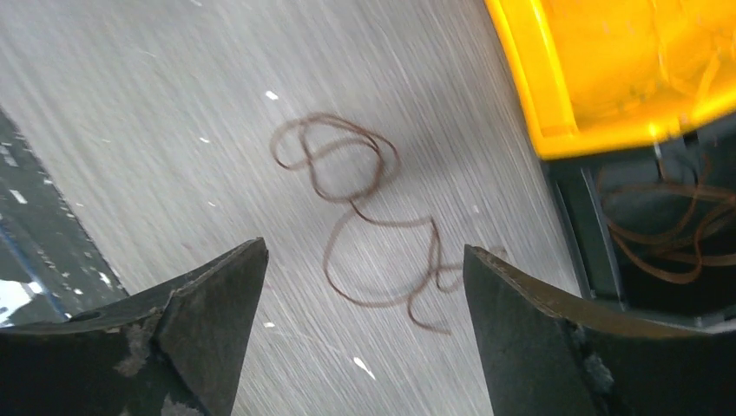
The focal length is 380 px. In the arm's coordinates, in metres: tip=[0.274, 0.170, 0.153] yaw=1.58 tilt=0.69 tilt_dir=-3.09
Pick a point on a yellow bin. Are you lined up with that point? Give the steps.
Yellow bin: at (624, 65)
Going straight down, the gripper lands at: (371, 195)
Offset right in the image ≈ 0.173 m
Offset up in the image ≈ 0.094 m
Image right, in the arm's axes = (cos(yaw), sin(yaw)) = (cos(1.58), sin(1.58)) = (-0.009, 1.000)
Image up, in the arm's axes = (-sin(yaw), cos(yaw)) = (-1.000, -0.009)
Move = offset right × image right + offset up × image up = 0.173 × (-0.009, 1.000) + 0.094 × (-1.000, -0.009) = (-0.096, 0.172) m
Goal = tip + move = (0.274, 0.170) + (-0.096, 0.172) = (0.178, 0.342) m
Length of the move = √((-0.096)² + 0.172²) = 0.197 m
Lined up (within 0.02 m)? 0.197 ≥ 0.02, so no
